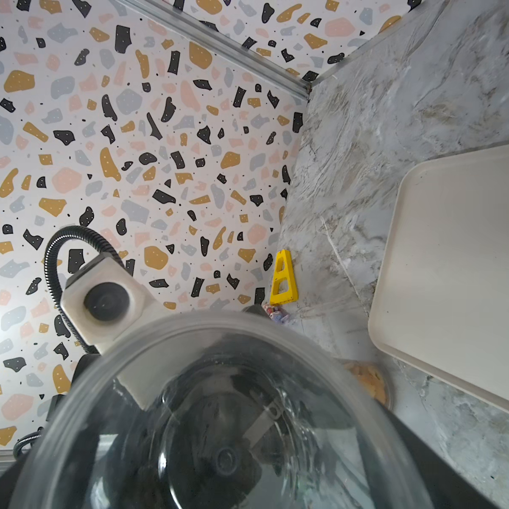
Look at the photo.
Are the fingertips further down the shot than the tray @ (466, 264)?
Yes.
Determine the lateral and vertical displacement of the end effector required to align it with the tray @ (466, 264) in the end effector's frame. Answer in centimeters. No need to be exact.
Move the gripper 29cm right and 8cm down.
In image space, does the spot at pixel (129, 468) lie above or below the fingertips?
The spot at pixel (129, 468) appears below the fingertips in the photo.
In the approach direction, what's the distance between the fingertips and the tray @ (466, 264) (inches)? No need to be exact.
The tray @ (466, 264): 10in.
